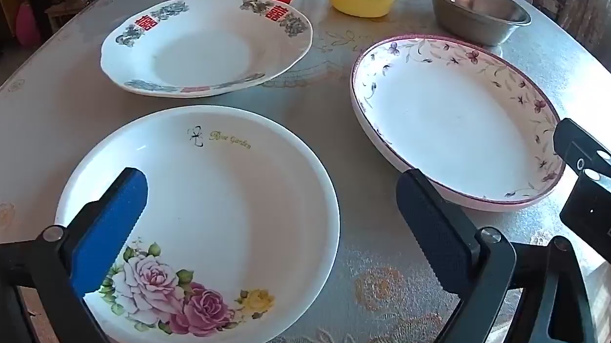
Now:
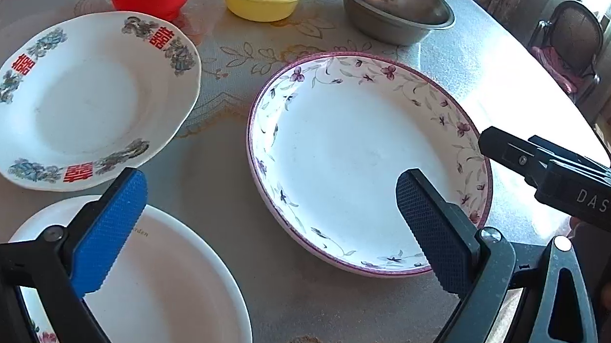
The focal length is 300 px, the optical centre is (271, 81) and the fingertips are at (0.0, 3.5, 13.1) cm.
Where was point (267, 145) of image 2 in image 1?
[367, 95]
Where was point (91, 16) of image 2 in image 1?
out of view
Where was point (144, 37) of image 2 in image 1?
[260, 13]
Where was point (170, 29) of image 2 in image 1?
[284, 7]
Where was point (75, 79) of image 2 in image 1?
[192, 41]
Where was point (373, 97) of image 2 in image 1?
[459, 76]
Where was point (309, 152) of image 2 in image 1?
[403, 108]
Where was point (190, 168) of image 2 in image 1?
[297, 108]
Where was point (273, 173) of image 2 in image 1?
[371, 115]
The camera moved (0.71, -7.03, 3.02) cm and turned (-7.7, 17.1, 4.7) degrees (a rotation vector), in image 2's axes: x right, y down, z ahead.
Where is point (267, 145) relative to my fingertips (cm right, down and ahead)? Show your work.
Match in image 1: (367, 95)
Lens distortion: small
With the camera's turn undone = (367, 95) rotated by (7.7, -17.1, -4.7) degrees = (274, 51)
Disparity in y = 51 - 145 = -94 px
Pixels from centre = 51 - 81 = -30 px
Depth = (focal length × move down - pixels from centre × move ahead) / disparity = (300 × (-7.03) - (-30) × 3.02) / (-94) = (-2109 - (-90.6)) / (-94) = -2018.4 / (-94) = 21.5 cm
Right of the camera = (x - centre x) × depth / focal length = (267 - 271) × 21.5 / 300 = -0.3 cm
Down from the camera = (y - centre y) × depth / focal length = (145 - 81) × 21.5 / 300 = 4.6 cm
From the fingertips = (right, down, depth) - fingertips = (-0.3, 4.6, 21.5) - (0.0, 3.5, 13.1) = (-0.3, 1.1, 8.4) cm
Between the fingers? no
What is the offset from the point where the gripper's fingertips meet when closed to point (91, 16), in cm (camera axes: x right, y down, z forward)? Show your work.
Match in image 1: out of view, so can't triangulate
Depth ≈ 26.5 cm
Right of the camera ≈ -18.6 cm
Down from the camera ≈ -6.7 cm
From the fingertips = (right, down, depth) - fingertips = (-18.6, -6.7, 26.5) - (0.0, 3.5, 13.1) = (-18.6, -10.2, 13.4) cm
Between the fingers? no
